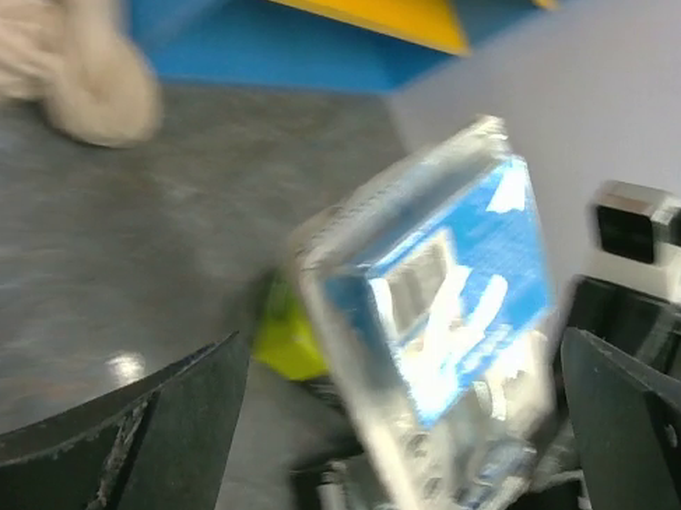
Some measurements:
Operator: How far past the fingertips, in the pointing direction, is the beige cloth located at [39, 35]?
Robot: Approximately 9.5 in.
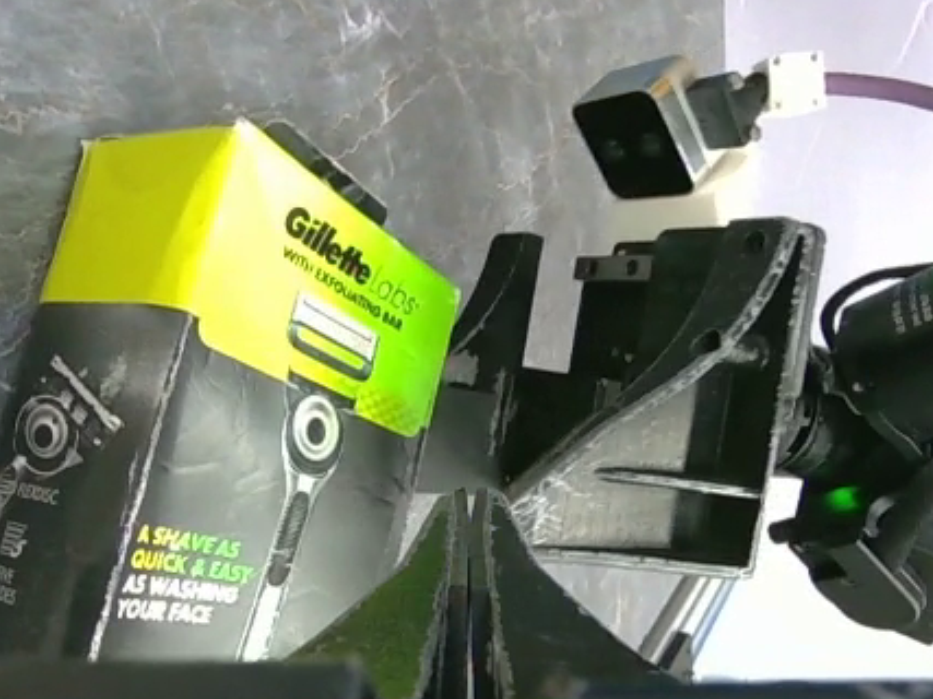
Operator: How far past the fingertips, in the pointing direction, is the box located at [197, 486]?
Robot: Approximately 0.8 in.
